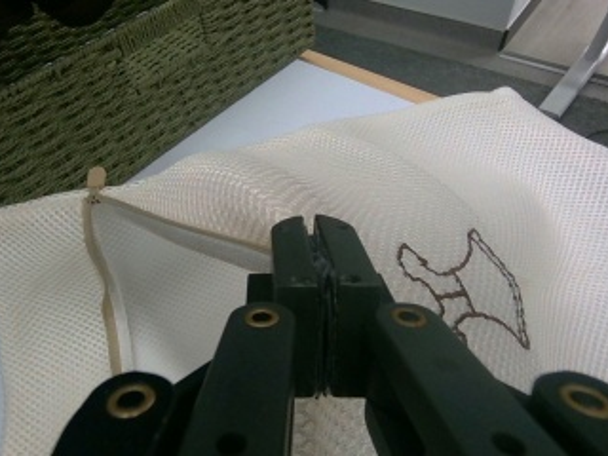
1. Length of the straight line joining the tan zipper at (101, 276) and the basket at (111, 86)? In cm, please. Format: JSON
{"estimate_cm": 20}
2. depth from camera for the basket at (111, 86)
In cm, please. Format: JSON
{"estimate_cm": 32}
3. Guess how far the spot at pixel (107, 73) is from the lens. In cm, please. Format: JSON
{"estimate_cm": 31}
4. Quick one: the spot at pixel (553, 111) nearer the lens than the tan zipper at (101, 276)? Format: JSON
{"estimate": false}
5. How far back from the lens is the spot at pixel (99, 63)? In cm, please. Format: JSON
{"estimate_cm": 30}
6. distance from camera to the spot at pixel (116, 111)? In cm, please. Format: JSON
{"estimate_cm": 33}
